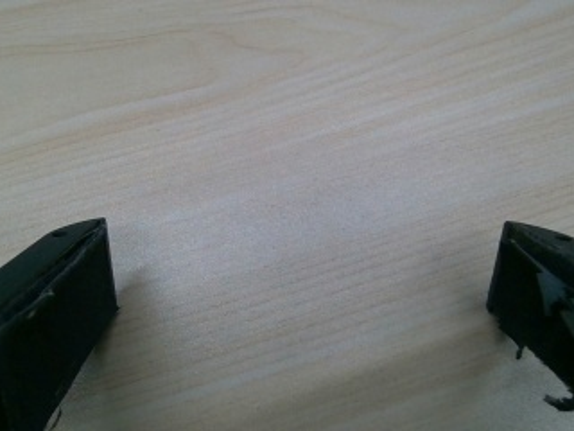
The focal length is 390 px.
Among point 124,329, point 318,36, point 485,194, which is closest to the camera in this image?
point 124,329

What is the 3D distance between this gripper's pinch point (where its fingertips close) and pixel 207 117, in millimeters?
50

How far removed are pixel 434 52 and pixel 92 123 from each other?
12.0 cm

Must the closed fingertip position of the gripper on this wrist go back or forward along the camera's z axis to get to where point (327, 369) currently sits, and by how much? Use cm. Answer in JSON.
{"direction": "back", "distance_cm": 2.0}

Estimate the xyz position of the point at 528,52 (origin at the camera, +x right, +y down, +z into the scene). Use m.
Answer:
(0.086, -0.058, 0.142)

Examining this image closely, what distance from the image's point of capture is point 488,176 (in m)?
0.119

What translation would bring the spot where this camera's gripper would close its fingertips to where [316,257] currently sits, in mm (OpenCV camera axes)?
(5, 4, -8)

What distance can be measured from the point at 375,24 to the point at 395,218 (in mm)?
80

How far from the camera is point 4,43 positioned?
0.135m

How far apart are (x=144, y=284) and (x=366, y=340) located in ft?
0.192

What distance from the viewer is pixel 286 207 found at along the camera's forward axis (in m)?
0.111

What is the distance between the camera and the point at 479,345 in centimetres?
9.7

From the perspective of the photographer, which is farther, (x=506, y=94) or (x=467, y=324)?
(x=506, y=94)

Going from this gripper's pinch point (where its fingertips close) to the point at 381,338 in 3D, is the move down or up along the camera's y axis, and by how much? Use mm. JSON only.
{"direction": "down", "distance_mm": 23}

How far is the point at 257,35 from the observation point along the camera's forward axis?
14.1 centimetres

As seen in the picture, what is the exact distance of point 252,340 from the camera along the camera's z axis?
96 mm

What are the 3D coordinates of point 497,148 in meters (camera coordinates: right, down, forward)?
(0.065, -0.021, 0.123)

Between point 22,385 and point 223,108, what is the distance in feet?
0.307

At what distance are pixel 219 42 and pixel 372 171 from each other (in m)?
0.073

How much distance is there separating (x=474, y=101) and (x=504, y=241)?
0.069 metres

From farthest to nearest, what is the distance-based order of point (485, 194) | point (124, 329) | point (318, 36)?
point (318, 36)
point (485, 194)
point (124, 329)

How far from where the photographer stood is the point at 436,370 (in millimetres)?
94

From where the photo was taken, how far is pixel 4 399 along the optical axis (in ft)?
0.179

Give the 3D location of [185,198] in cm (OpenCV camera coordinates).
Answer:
(-2.9, -0.5, 11.1)

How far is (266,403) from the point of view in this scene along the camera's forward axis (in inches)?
3.54

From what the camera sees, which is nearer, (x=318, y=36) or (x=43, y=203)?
(x=43, y=203)
